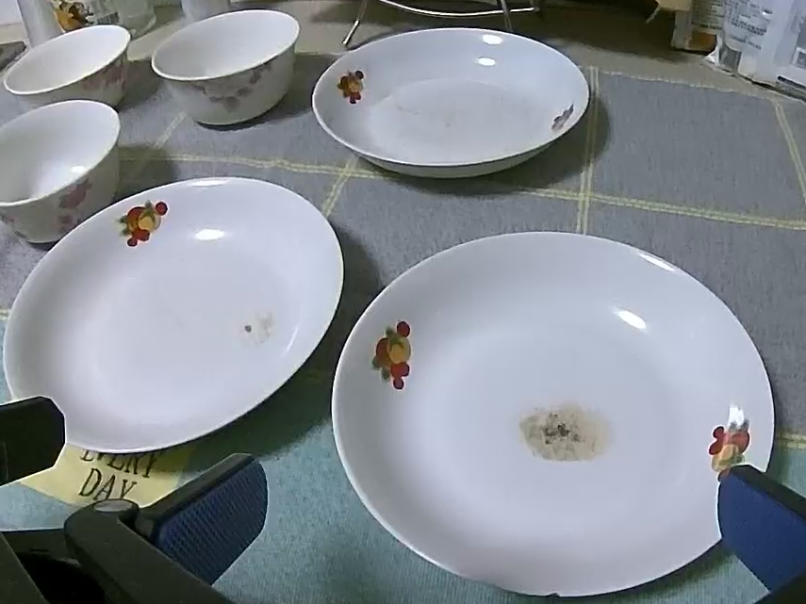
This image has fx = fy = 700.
**How broad is the white plate located at (531,399)?
1: 9 cm
2: 18 cm
3: 5 cm
4: 36 cm**
2

**In this picture, how far from the camera is the white plate located at (531,399)?
1: 8 cm
2: 31 cm
3: 16 cm**
2

**Can you measure the white plate located at (531,399) to the white bowl located at (49,169)?
1: 19 cm
2: 36 cm**
2

